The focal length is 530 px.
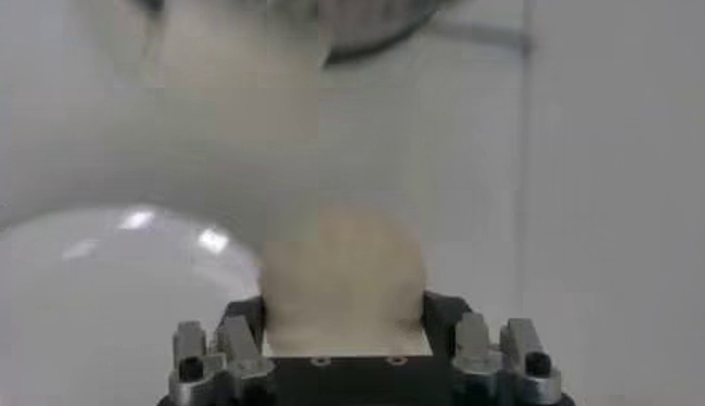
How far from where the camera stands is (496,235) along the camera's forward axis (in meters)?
0.562

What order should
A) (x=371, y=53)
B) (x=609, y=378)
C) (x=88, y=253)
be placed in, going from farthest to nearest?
1. (x=609, y=378)
2. (x=88, y=253)
3. (x=371, y=53)

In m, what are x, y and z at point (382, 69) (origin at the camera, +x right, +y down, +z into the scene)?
(0.029, -0.132, 0.519)

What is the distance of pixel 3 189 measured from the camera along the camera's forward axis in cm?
37.3

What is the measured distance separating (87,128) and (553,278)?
45.1 centimetres

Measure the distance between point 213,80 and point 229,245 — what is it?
18.7 centimetres

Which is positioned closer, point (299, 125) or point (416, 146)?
point (299, 125)

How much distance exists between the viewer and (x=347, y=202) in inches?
19.38

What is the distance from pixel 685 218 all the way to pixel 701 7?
0.183m

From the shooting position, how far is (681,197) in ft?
1.438

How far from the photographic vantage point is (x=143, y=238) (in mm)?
396

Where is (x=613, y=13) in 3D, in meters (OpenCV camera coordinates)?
(0.258, -0.188, 0.530)

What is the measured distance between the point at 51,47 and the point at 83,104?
0.165 ft

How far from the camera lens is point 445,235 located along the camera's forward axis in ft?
1.759

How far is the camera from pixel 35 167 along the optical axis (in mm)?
382

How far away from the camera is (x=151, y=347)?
40.6 centimetres

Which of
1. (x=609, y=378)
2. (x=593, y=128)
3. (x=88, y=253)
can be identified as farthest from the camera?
(x=593, y=128)

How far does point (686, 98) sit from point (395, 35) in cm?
27.5

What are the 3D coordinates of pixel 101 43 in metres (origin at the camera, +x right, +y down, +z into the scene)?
(-0.203, -0.128, 0.408)

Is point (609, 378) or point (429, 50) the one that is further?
point (429, 50)

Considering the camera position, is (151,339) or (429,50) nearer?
(151,339)

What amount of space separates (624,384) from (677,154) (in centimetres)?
19.8

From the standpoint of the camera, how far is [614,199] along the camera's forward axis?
492 millimetres
